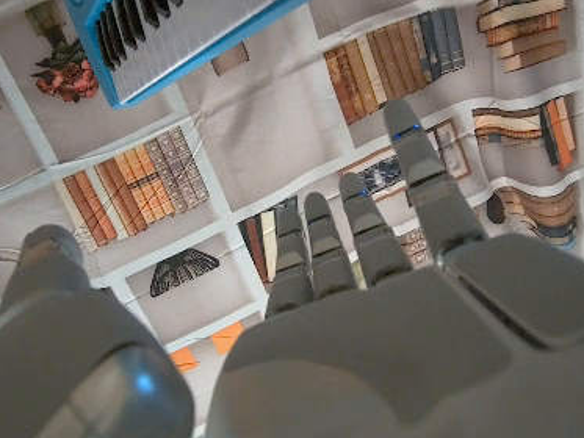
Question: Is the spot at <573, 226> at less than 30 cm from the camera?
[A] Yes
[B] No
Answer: B

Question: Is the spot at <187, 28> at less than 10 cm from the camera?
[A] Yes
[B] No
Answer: B

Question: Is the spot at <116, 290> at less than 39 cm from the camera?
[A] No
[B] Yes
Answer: A

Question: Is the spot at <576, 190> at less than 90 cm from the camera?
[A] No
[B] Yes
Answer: B

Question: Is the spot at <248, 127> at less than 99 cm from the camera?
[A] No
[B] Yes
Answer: B

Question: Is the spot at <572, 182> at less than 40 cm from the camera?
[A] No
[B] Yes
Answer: A

